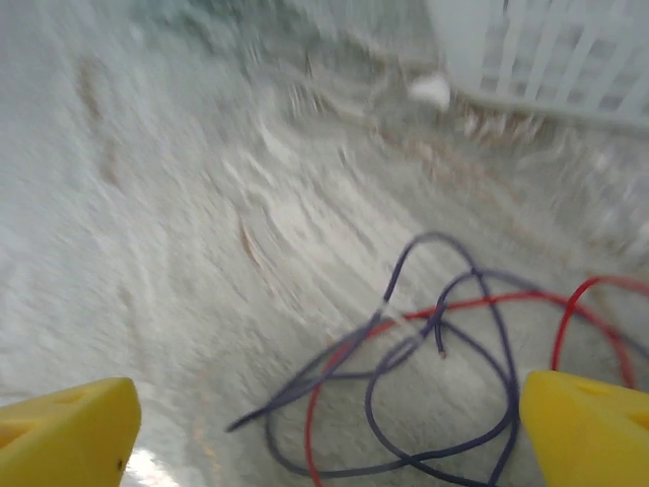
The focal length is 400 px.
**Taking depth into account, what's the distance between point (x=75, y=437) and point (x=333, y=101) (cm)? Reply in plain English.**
Point (x=333, y=101) lies at a distance from point (x=75, y=437) of about 17.0 centimeters.

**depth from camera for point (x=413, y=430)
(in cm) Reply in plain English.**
The camera depth at point (x=413, y=430) is 12.4 centimeters.

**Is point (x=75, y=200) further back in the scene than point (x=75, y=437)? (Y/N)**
Y

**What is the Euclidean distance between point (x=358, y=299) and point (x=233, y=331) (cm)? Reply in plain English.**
As the crow flies, point (x=358, y=299) to point (x=233, y=331) is 4.9 centimeters.

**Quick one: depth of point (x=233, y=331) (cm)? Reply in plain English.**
Relative to the camera, point (x=233, y=331) sits at a depth of 15.1 centimeters.

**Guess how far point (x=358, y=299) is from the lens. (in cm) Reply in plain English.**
The depth of point (x=358, y=299) is 14.7 centimeters.

